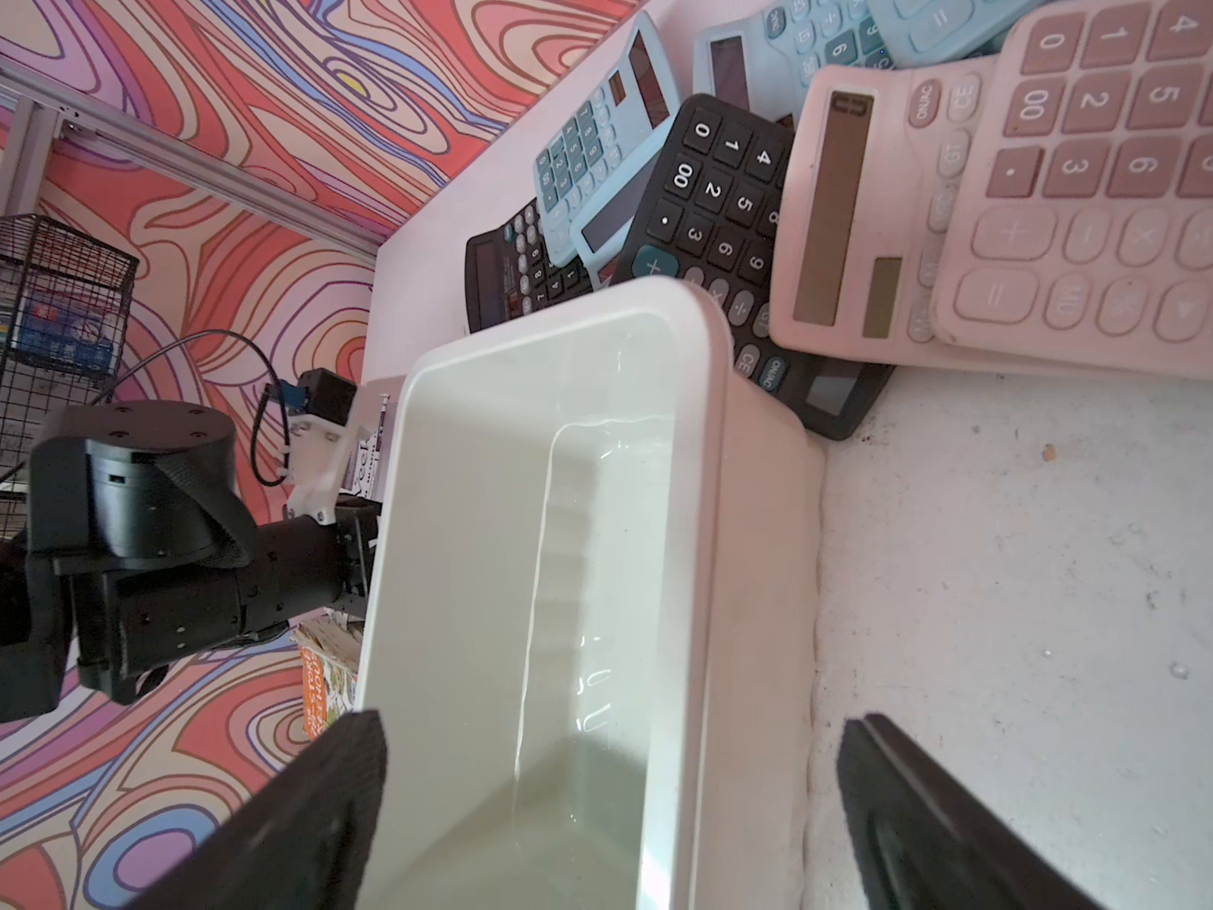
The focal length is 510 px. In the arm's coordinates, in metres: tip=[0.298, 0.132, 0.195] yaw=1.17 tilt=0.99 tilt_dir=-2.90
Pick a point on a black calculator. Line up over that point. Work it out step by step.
Black calculator: pixel (703, 229)
Going straight down, the gripper lands at: (905, 668)
Gap right in the picture ≈ -0.051 m
Gap up in the picture ≈ 0.199 m
Picture right, in the arm's axes = (cos(yaw), sin(yaw)) = (cos(1.17), sin(1.17)) = (0.390, 0.921)
Picture up, in the arm's axes = (-sin(yaw), cos(yaw)) = (-0.921, 0.390)
Move = gap right × picture right + gap up × picture up = -0.051 × (0.390, 0.921) + 0.199 × (-0.921, 0.390) = (-0.203, 0.031) m
Target = tip + move = (0.298, 0.132) + (-0.203, 0.031) = (0.095, 0.163) m
Distance to move = √((-0.203)² + 0.031²) = 0.205 m
Lined up already (within 0.02 m)? 0.205 ≥ 0.02, so no
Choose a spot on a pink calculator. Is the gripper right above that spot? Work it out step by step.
Pink calculator: pixel (885, 127)
Going straight down, the gripper lands at: (905, 668)
Gap right in the picture ≈ 0.033 m, ignoring height (the point only appears left of the landing spot because of the viewpoint)
Gap up in the picture ≈ 0.216 m
Picture right, in the arm's axes = (cos(yaw), sin(yaw)) = (cos(1.17), sin(1.17)) = (0.390, 0.921)
Picture up, in the arm's axes = (-sin(yaw), cos(yaw)) = (-0.921, 0.390)
Move = gap right × picture right + gap up × picture up = 0.033 × (0.390, 0.921) + 0.216 × (-0.921, 0.390) = (-0.186, 0.115) m
Target = tip + move = (0.298, 0.132) + (-0.186, 0.115) = (0.112, 0.247) m
Distance to move = √((-0.186)² + 0.115²) = 0.219 m
Lined up (within 0.02 m)? 0.219 ≥ 0.02, so no
